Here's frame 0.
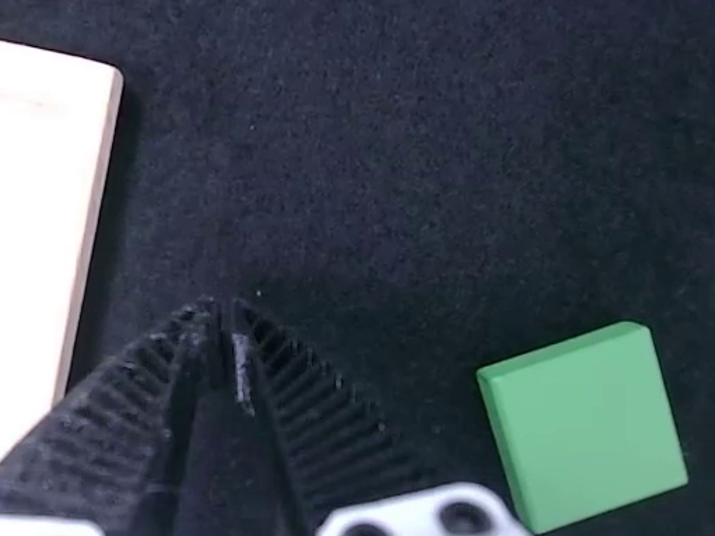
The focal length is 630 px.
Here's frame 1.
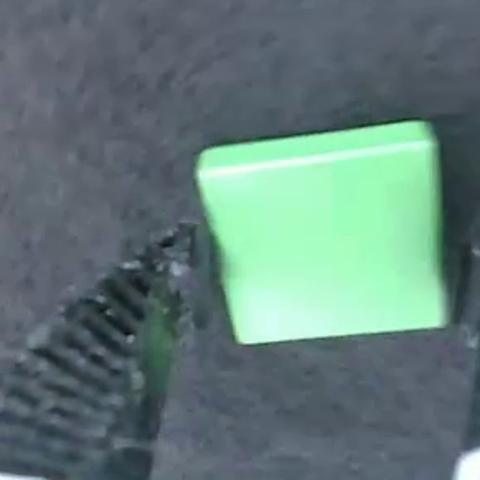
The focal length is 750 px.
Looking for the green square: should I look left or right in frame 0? right
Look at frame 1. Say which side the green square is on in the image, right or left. right
